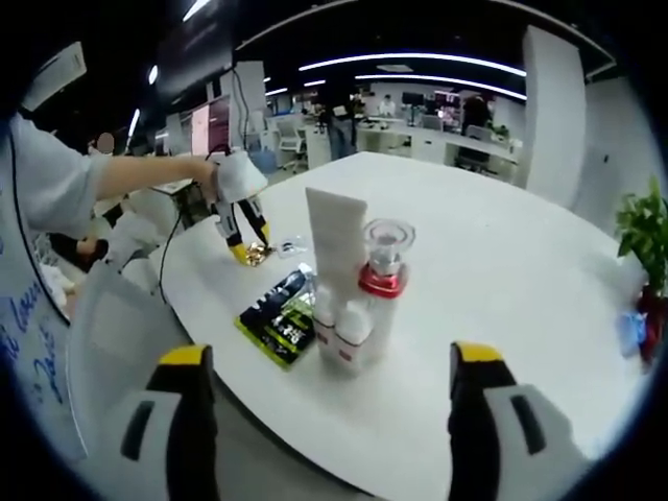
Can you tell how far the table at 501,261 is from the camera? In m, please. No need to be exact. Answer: Roughly 0.35 metres.
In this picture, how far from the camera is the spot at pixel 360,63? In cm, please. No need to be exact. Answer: 354 centimetres from the camera.
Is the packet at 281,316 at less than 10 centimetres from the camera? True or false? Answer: false
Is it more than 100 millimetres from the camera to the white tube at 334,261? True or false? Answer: true
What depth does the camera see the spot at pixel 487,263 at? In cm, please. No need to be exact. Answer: Depth: 35 centimetres.
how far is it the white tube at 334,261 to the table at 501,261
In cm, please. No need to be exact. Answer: Straight line: 38 centimetres.
